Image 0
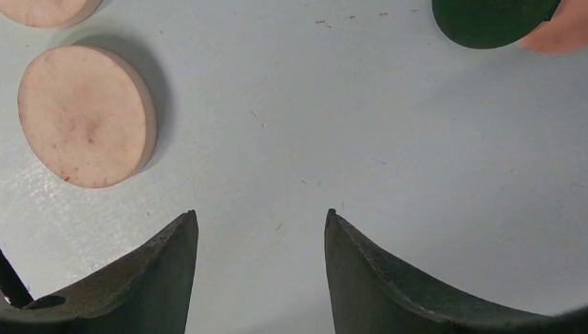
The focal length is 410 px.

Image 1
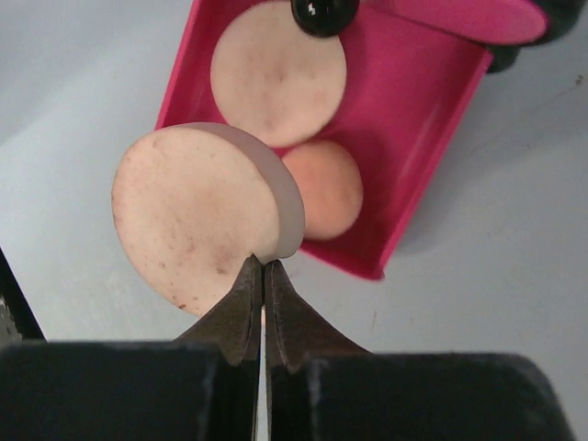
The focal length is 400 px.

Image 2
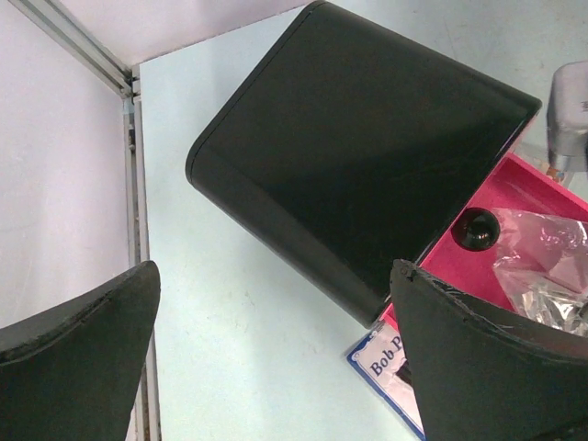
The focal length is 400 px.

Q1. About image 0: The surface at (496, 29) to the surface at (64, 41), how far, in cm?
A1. 23.6

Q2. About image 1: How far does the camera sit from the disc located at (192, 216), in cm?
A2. 14.1

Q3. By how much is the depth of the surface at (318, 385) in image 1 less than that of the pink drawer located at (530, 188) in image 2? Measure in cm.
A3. 30.3

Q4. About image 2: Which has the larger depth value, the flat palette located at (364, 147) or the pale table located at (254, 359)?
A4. pale table

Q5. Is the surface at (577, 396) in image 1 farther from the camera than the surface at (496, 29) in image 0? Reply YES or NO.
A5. YES

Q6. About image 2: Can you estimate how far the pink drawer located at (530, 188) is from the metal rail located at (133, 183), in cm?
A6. 49.9

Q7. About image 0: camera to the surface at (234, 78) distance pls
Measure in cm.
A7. 23.1

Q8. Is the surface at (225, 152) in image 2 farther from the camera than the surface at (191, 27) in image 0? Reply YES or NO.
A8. YES

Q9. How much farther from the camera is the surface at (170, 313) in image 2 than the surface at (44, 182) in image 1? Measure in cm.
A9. 15.8

